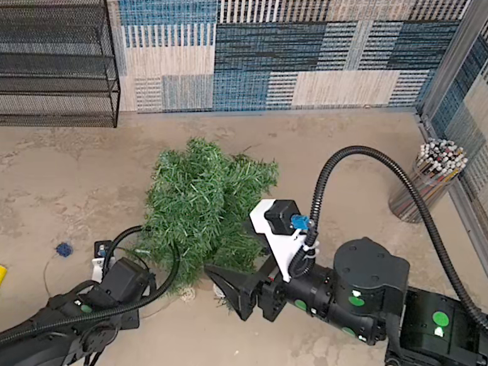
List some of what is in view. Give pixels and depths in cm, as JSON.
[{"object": "small green christmas tree", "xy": [201, 195], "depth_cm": 64.1}, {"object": "cup of coloured pencils", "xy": [434, 165], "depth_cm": 89.7}, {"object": "black wire shelf rack", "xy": [17, 55], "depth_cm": 113.1}]
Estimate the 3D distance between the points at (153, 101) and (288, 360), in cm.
69.8
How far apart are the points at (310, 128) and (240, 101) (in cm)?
19.3
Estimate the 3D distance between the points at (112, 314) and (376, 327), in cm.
34.6
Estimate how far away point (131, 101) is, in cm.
124.4
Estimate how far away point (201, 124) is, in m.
1.221
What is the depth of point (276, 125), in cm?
121.7
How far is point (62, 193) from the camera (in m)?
1.086
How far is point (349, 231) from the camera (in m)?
1.015
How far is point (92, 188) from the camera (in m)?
1.091
